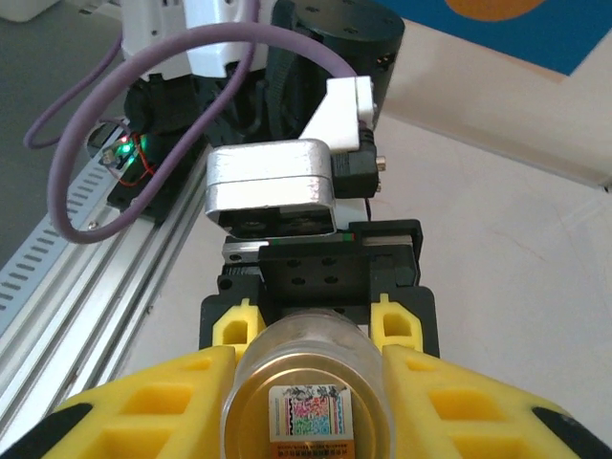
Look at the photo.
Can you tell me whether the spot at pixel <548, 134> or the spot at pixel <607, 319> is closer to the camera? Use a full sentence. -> Checking the spot at pixel <548, 134> against the spot at pixel <607, 319>, the one with less depth is the spot at pixel <607, 319>.
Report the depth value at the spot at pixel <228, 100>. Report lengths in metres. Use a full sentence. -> The spot at pixel <228, 100> sits 0.239 meters from the camera.
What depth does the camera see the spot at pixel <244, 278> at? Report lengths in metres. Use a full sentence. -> In camera coordinates, the spot at pixel <244, 278> has a depth of 0.173 meters.
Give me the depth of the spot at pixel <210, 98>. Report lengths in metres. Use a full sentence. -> Looking through the camera, the spot at pixel <210, 98> is about 0.251 meters away.
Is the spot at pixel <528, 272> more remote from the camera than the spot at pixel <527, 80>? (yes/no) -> No
